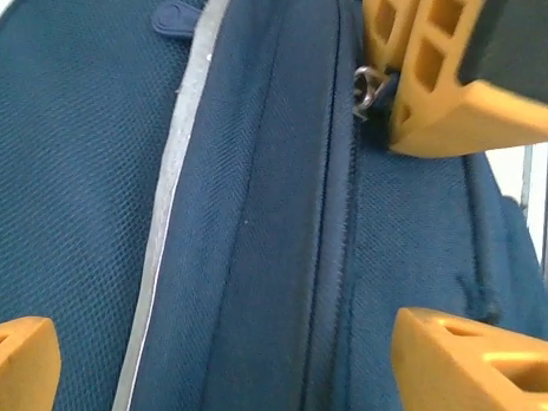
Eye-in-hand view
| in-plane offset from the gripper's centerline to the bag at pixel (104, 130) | left by 0.038m, up by 0.015m |
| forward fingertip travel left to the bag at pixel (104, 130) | 0.071m |
